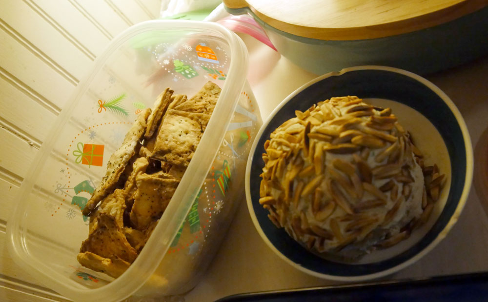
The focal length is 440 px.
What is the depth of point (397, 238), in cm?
25.1
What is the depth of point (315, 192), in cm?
24.3
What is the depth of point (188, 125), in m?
0.336
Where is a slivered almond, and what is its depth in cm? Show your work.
Location: (379, 134)
Opposite edges: (360, 127), (396, 140)
Size in pixels = √((396 - 360)² + (140 - 127)²) = 38 px
Real size ≈ 2.1 cm
Distance from the camera = focal length × real size / size in pixels = 440 × 2.1 / 38 = 24.3 cm
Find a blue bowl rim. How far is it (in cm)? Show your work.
Location: (434, 241)
Opposite edges: (256, 227), (467, 130)
Size in pixels = √((467 - 256)² + (227 - 130)²) = 232 px
Real size ≈ 13.2 cm
Distance from the camera = focal length × real size / size in pixels = 440 × 13.2 / 232 = 25.0 cm
